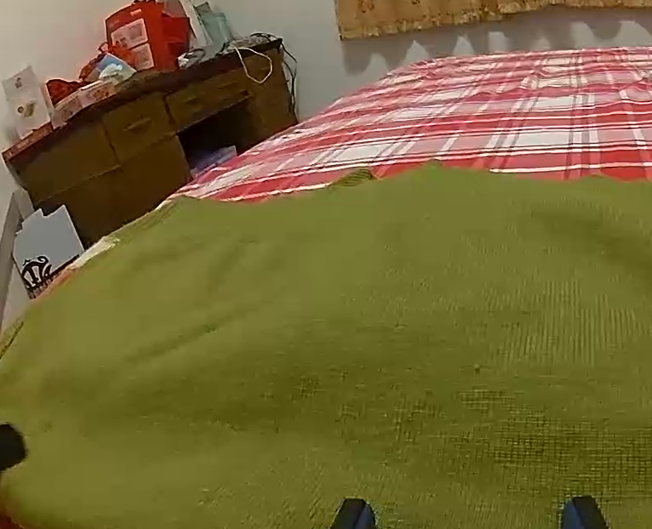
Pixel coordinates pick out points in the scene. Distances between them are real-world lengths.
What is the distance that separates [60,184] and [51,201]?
87mm

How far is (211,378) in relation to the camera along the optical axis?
16.0cm

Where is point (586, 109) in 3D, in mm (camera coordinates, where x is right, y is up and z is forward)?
(236, 161, 441)

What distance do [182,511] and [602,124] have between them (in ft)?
1.373

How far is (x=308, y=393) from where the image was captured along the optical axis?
0.468 feet

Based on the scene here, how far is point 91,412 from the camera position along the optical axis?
0.573ft

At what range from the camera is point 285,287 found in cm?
19.9

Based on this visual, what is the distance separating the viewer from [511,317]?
0.454ft

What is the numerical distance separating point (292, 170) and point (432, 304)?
324mm

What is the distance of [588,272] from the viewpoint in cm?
14.7

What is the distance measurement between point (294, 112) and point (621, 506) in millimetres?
2251

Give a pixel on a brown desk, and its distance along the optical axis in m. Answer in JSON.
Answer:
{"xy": [153, 133], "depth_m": 1.505}

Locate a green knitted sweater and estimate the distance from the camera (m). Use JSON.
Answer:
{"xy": [460, 320], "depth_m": 0.143}

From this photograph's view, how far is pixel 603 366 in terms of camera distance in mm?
112

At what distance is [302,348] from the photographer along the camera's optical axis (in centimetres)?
15.6

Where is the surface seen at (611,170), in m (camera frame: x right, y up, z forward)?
(0.168, 0.065, 0.282)

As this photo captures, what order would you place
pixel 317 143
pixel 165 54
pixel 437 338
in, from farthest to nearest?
1. pixel 165 54
2. pixel 317 143
3. pixel 437 338

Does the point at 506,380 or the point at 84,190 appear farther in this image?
the point at 84,190

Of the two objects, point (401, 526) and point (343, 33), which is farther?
point (343, 33)
